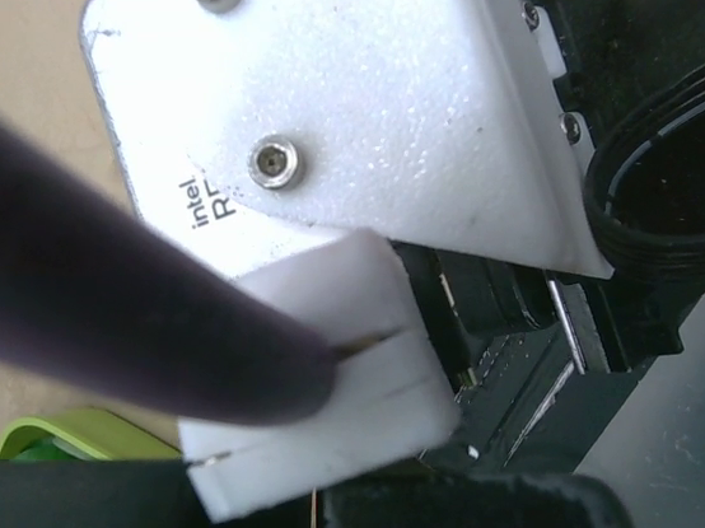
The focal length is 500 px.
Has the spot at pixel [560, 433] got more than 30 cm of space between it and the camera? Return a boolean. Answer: true
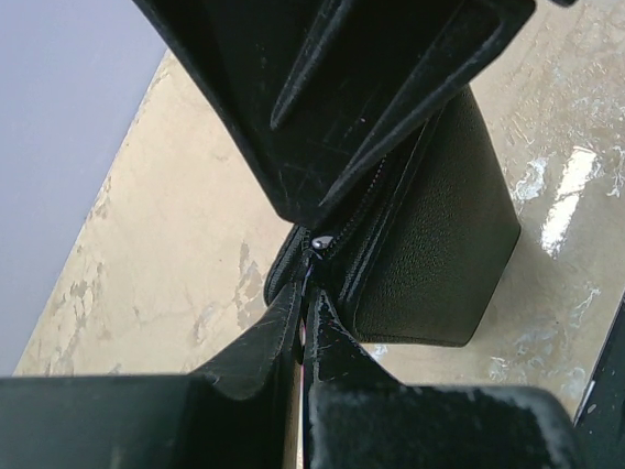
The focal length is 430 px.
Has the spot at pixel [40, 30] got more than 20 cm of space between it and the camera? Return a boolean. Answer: true
